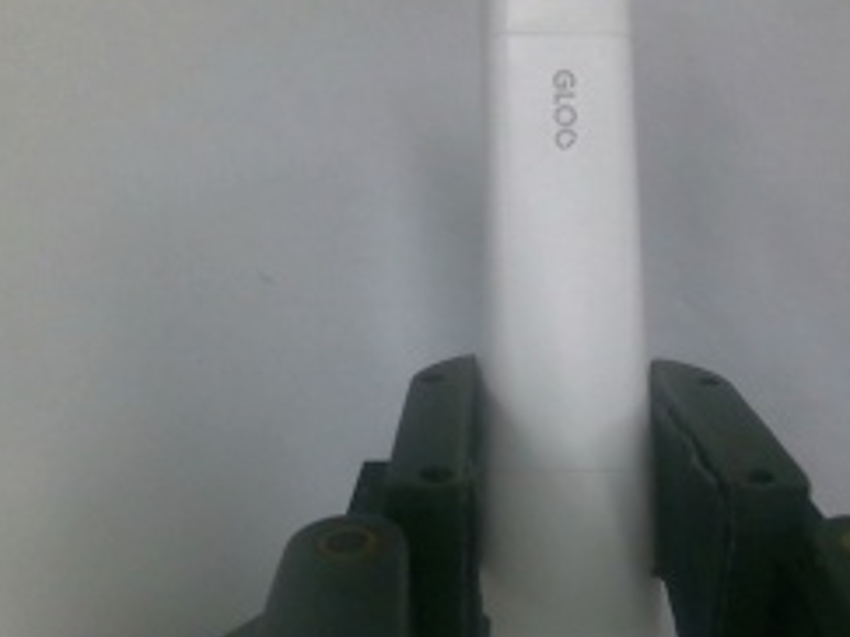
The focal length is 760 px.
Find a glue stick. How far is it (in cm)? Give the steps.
Position in the image: (561, 271)
Opposite edges: (487, 307), (640, 304)
Size in the image = sqrt((640 - 487)^2 + (307 - 304)^2) = 153 px
True size: about 1.9 cm
Distance = focal length * true size / size in the image = 760 * 1.9 / 153 = 9.4 cm
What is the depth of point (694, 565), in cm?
8.0
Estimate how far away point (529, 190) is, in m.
0.092
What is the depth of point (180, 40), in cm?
15.4
